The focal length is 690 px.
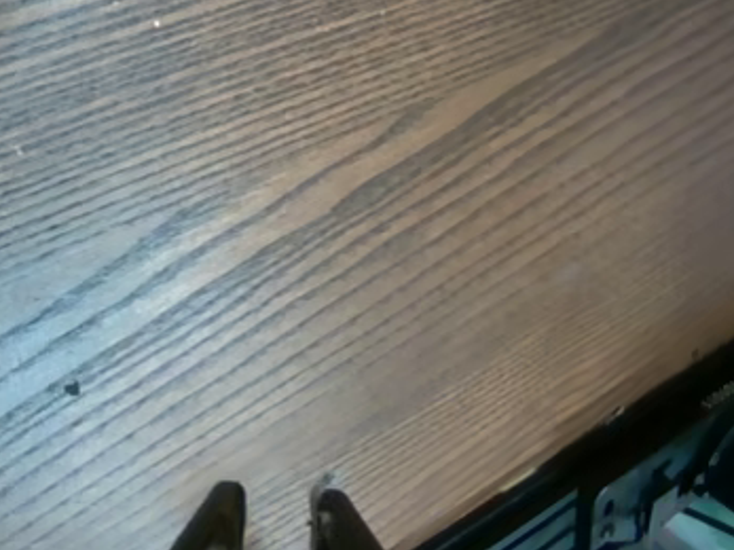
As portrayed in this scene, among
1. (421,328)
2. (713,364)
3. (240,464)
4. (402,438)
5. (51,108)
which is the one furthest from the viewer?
(713,364)

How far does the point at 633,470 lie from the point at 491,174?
0.182 meters

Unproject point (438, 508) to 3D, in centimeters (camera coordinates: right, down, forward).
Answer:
(3.1, 10.5, 31.4)

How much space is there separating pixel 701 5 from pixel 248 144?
18.0cm

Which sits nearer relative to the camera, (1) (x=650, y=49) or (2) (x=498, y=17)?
(2) (x=498, y=17)

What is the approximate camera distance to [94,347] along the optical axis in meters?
0.180

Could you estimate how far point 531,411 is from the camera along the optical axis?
0.321 meters

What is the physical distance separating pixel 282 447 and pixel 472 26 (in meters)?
0.150

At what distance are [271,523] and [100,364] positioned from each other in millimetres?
106

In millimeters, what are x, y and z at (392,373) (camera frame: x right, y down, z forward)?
(9, 36, 255)

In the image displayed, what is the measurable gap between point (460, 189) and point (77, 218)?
0.407ft

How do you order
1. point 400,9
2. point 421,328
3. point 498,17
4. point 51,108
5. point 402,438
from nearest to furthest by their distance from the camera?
1. point 51,108
2. point 400,9
3. point 498,17
4. point 421,328
5. point 402,438

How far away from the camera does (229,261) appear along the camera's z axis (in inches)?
7.60

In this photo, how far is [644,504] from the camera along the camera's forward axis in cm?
35.8

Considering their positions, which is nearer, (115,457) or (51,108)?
(51,108)

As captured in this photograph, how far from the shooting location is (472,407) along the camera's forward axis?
29.3 cm

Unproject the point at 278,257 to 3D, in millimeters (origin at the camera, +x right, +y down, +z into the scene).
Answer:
(-27, -5, 202)

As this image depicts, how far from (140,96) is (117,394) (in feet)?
0.281

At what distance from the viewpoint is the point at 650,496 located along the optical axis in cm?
35.6

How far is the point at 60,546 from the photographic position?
0.204m

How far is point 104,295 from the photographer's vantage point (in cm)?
17.5

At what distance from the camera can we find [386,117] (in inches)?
7.95

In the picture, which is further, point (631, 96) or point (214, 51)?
point (631, 96)
